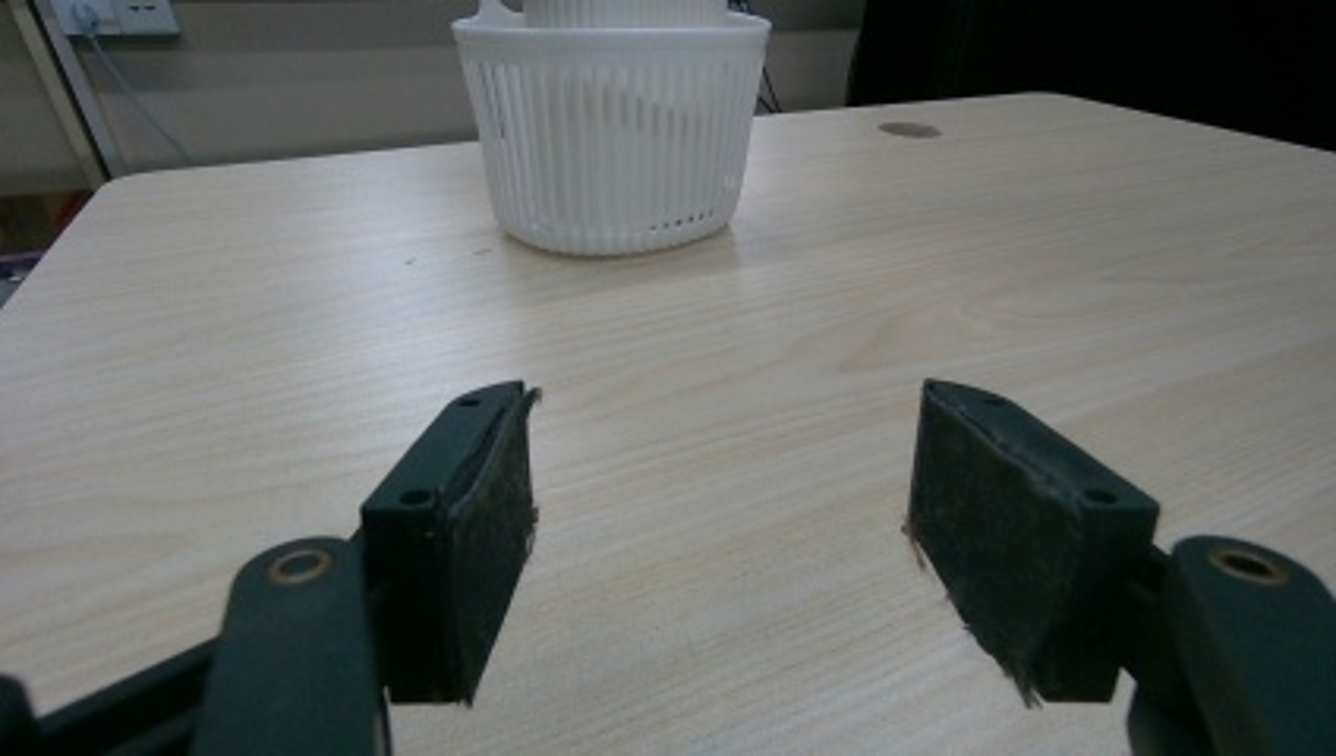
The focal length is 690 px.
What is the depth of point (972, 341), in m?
0.272
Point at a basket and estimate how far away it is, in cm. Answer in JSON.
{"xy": [612, 143], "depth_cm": 28.8}
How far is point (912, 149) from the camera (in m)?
0.516
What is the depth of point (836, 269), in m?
0.327
